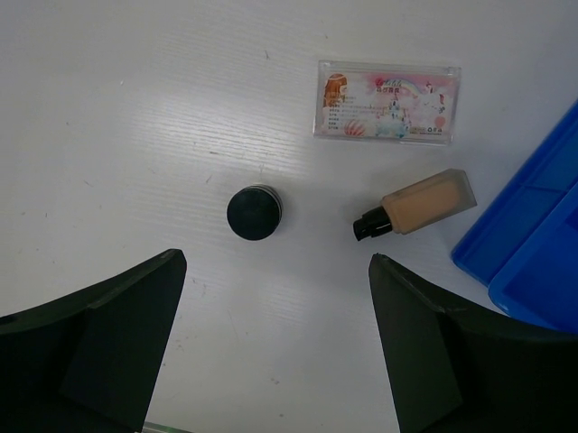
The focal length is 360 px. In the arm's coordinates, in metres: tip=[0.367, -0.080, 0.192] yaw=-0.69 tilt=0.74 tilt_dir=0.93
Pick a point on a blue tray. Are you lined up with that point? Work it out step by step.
Blue tray: at (520, 247)
Going straight down, the gripper lands at: (290, 210)
Gap right in the image ≈ 0.159 m
Gap up in the image ≈ -0.013 m
Image right, in the arm's axes = (cos(yaw), sin(yaw)) = (cos(-0.69), sin(-0.69)) = (0.771, -0.637)
Image up, in the arm's axes = (-sin(yaw), cos(yaw)) = (0.637, 0.771)
Move = gap right · image right + gap up · image up = 0.159 · (0.771, -0.637) + (-0.013) · (0.637, 0.771) = (0.114, -0.111) m
New position = tip + move = (0.367, -0.080) + (0.114, -0.111) = (0.481, -0.191) m
Length of the move = √(0.114² + (-0.111)²) = 0.159 m
Lined up (within 0.02 m)? 0.159 ≥ 0.02, so no
